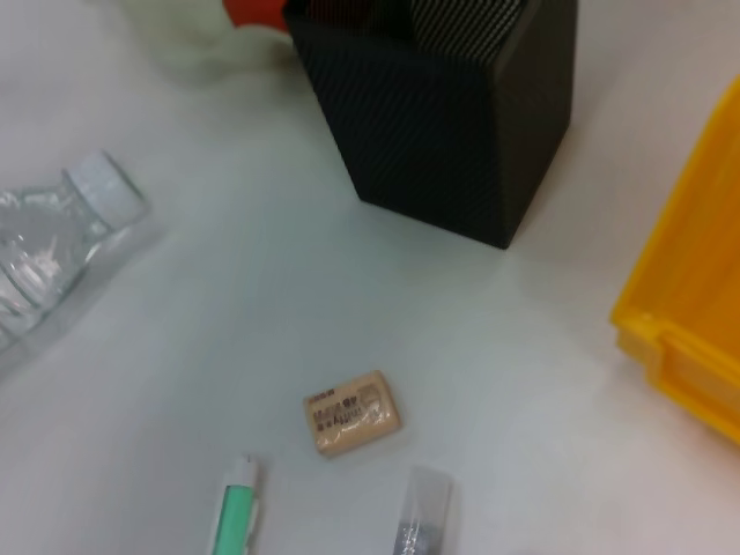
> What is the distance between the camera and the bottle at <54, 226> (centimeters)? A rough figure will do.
34
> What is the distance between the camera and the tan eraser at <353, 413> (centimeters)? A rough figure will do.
26
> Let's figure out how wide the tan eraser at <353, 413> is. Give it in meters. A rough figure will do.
0.02
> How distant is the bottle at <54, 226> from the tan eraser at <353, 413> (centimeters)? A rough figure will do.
18
